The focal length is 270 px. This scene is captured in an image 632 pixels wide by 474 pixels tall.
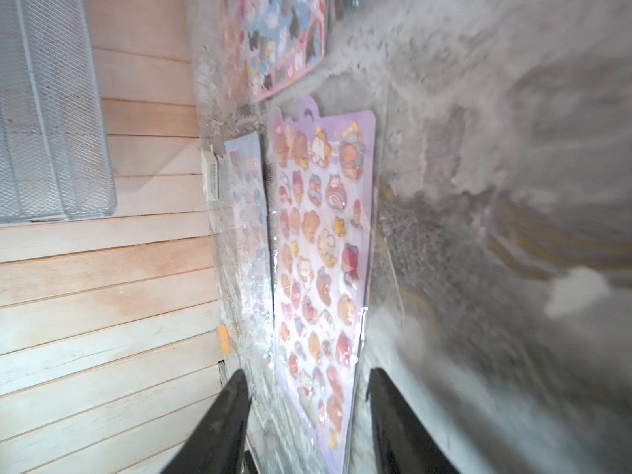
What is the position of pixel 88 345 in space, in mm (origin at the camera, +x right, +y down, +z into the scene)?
(-408, 181, 468)

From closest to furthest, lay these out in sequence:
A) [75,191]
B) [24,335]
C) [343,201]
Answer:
1. [343,201]
2. [75,191]
3. [24,335]

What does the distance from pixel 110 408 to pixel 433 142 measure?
691 mm

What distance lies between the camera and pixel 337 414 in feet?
0.50

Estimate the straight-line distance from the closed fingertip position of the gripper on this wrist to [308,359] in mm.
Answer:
86

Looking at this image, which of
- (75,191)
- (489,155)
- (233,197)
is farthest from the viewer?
(75,191)

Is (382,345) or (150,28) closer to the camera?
(382,345)

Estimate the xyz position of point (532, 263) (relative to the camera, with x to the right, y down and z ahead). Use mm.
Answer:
(49, 6, 62)

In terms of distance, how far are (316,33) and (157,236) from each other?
488 millimetres

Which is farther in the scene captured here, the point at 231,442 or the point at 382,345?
the point at 382,345

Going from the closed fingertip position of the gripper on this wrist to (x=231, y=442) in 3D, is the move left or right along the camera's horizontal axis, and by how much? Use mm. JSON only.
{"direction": "left", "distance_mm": 23}

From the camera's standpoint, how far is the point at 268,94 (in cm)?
16.9

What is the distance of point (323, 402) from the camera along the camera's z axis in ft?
0.55

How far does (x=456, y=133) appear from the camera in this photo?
0.07 m

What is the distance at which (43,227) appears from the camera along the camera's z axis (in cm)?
41.4

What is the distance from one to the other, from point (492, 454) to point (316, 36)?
15.5cm

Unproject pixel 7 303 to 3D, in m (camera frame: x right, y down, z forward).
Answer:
(-0.485, 0.098, 0.406)

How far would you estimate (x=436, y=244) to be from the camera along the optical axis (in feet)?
0.27

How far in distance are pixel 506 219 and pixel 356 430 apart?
0.12 m

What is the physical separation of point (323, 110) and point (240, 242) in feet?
0.63

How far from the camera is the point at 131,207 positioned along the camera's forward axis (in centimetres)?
46.6

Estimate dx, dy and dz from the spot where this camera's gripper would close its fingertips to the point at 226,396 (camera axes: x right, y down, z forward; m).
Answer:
(-0.025, -0.005, -0.017)

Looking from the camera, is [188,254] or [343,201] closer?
[343,201]

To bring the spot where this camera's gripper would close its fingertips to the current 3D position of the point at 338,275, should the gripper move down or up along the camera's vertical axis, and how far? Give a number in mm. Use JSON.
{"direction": "up", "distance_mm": 32}

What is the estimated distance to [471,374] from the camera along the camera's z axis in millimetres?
79

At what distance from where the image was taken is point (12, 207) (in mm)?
342

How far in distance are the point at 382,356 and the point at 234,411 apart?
62 millimetres
